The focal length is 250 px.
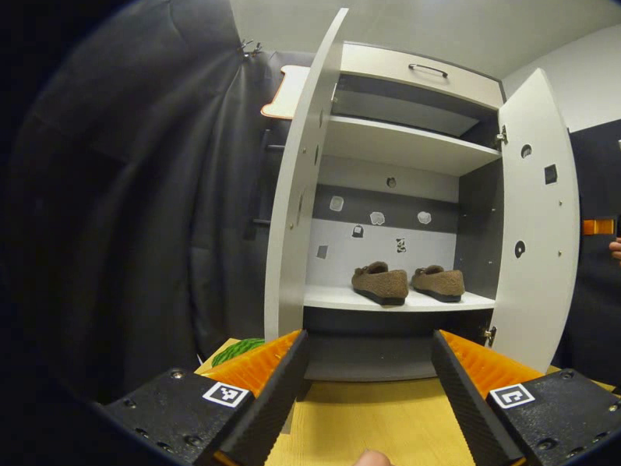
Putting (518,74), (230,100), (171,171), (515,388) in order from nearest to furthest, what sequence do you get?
(515,388), (171,171), (230,100), (518,74)

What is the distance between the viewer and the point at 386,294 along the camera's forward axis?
466mm

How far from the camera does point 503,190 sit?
1.509ft

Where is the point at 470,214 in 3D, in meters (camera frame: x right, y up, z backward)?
(0.472, 0.061, -0.630)

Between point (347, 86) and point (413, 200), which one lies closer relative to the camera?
point (347, 86)

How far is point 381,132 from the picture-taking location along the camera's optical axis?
52.8cm

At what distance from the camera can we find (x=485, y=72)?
1.227 m

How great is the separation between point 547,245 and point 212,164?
965 mm

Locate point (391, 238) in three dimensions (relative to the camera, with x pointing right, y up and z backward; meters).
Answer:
(0.246, -0.019, -0.731)

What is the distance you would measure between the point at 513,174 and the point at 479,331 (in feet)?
1.479

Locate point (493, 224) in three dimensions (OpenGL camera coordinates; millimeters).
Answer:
(454, 23, -501)

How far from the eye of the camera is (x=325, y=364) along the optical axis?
495mm

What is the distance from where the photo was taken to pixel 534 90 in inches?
10.89

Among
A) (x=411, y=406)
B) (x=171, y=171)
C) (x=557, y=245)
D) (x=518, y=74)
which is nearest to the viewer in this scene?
(x=557, y=245)

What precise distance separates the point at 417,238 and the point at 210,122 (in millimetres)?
843

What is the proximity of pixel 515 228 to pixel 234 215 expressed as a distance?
2.727 ft

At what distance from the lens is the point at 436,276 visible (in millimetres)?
509

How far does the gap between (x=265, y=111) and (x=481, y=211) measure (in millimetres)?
828

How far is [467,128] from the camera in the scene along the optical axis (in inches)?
24.43

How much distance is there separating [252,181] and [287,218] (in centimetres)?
65.9

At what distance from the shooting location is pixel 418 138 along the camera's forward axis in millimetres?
518

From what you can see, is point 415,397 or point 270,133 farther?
point 270,133

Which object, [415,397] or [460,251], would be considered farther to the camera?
[460,251]
